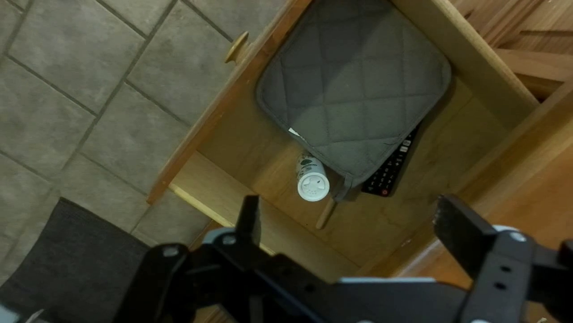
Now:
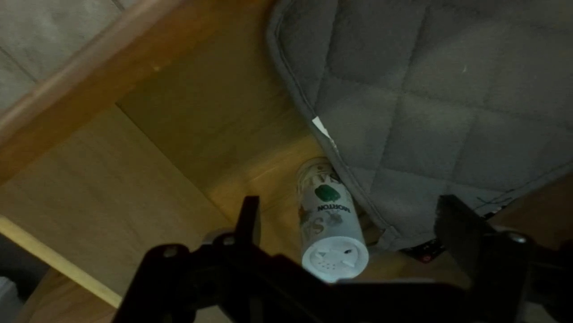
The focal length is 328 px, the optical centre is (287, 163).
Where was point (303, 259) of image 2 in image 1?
[298, 190]
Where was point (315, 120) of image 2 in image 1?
[290, 129]
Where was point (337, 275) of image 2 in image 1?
[318, 196]
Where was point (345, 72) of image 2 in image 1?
[295, 104]
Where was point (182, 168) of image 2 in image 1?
[236, 177]
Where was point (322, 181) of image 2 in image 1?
[303, 158]
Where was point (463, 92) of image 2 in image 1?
[352, 95]
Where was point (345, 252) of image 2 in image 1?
[317, 182]
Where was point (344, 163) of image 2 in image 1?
[311, 146]
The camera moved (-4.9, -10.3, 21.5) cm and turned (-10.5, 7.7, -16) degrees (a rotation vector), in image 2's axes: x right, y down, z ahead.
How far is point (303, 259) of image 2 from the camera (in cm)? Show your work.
In image 1: (298, 190)
Lens distortion: small
Without the rotation = (298, 190) rotated by (10.5, -7.7, 16) degrees = (255, 126)
Parallax in y = 126 - 259 = -133 px
Pixels from centre = 126 - 163 = -37 px
Depth = (focal length * move down - pixels from centre * move ahead) / parallax = (328 * (-10.3) - (-37) * 21.5) / (-133) = (-3378.4 - (-795.5)) / (-133) = -2582.9 / (-133) = 19.4 cm
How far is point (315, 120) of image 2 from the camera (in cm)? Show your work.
In image 1: (290, 129)
Lens distortion: small
Without the rotation = (290, 129) rotated by (10.5, -7.7, 16) degrees = (264, 63)
Parallax in y = 63 - 120 = -57 px
Pixels from centre = 63 - 163 = -100 px
Depth = (focal length * move down - pixels from centre * move ahead) / parallax = (328 * (-10.3) - (-100) * 21.5) / (-57) = (-3378.4 - (-2150)) / (-57) = -1228.4 / (-57) = 21.6 cm
